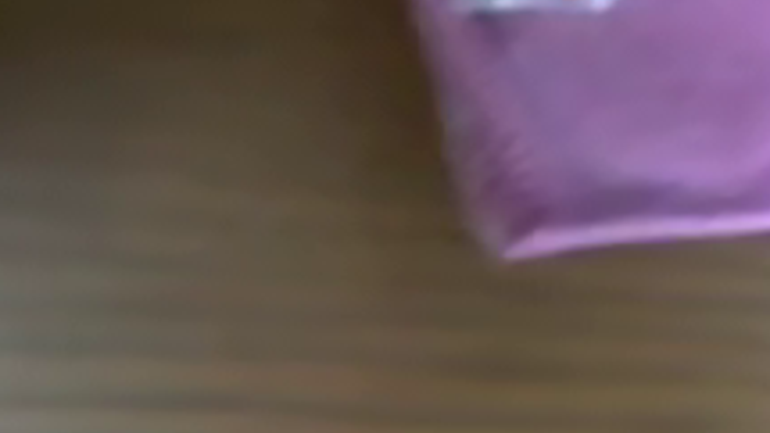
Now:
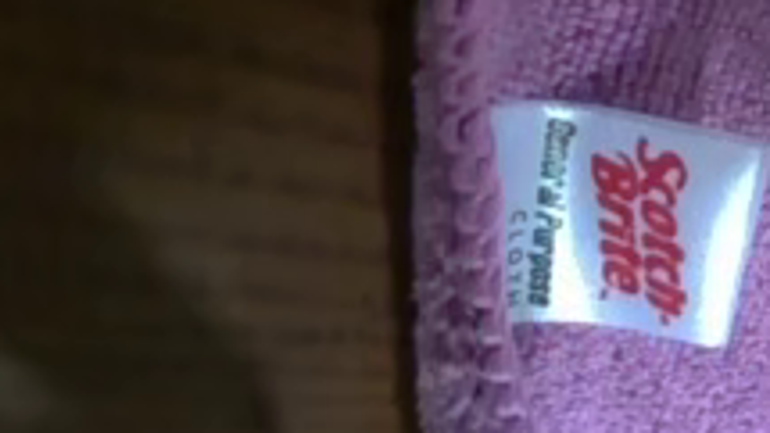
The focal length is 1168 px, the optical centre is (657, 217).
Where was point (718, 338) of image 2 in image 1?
[605, 6]
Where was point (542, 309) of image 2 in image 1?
[496, 0]
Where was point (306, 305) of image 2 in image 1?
[354, 1]
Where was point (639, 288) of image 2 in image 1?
out of view
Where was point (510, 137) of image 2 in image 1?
out of view
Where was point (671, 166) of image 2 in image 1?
out of view
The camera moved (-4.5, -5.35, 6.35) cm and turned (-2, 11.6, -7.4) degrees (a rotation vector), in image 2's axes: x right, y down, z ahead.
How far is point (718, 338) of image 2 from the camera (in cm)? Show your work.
Same point in image 1: (605, 6)
Lens distortion: small
Corrected for the turn = (605, 6) rotated by (2, -11.6, 7.4) degrees = (394, -64)
Shift in y = -64 - 338 = -402 px
Pixels from centre = -64 - 217 = -281 px
Depth = (focal length * move down - pixels from centre * move ahead) / shift = (1168 * (-5.35) - (-281) * 6.35) / (-402) = (-6248.8 - (-1784.35)) / (-402) = -4464.45 / (-402) = 11.1 cm
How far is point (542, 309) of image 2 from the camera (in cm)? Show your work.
Same point in image 1: (496, 0)
Lens distortion: small
Corrected for the turn = (496, 0) rotated by (2, -11.6, 7.4) degrees = (278, -90)
Shift in y = -90 - 309 = -399 px
Pixels from centre = -90 - 217 = -307 px
Depth = (focal length * move down - pixels from centre * move ahead) / shift = (1168 * (-5.35) - (-307) * 6.35) / (-399) = (-6248.8 - (-1949.45)) / (-399) = -4299.35 / (-399) = 10.8 cm
